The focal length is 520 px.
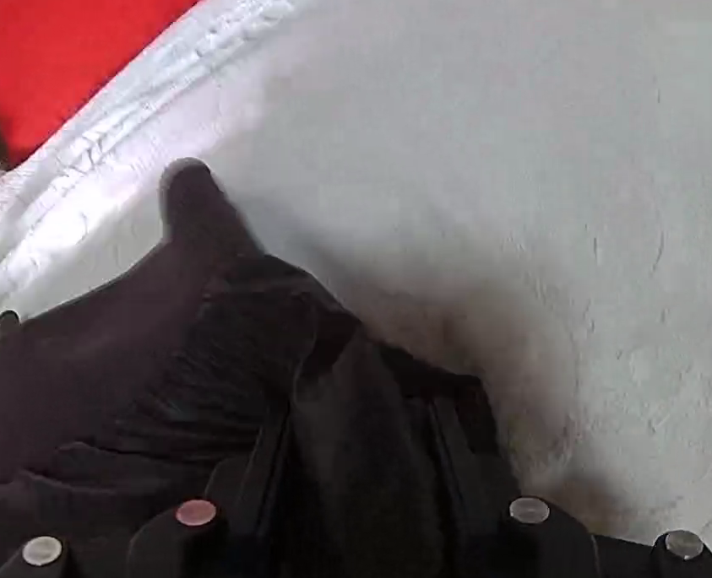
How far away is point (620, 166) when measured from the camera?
0.146 meters

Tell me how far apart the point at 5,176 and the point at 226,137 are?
414 mm

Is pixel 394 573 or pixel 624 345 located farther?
pixel 624 345

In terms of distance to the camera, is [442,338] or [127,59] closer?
[442,338]

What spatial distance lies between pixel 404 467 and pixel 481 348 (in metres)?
0.043

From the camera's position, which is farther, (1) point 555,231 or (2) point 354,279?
(2) point 354,279

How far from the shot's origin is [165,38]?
445mm

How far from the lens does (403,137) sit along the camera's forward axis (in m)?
0.195

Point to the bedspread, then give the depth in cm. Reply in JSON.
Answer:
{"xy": [640, 190], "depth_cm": 13.9}

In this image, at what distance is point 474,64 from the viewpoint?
19.9cm

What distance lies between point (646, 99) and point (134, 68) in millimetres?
452

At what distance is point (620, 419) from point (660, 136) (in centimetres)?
9.4

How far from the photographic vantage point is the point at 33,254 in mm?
321

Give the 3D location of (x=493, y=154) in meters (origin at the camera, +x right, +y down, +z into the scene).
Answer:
(0.048, -0.046, 0.171)

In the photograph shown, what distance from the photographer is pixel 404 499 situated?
0.110 meters

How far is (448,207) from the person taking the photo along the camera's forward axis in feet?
0.554

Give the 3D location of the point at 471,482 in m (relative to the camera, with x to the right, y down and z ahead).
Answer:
(0.021, 0.036, 0.089)

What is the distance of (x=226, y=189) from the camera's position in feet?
0.763
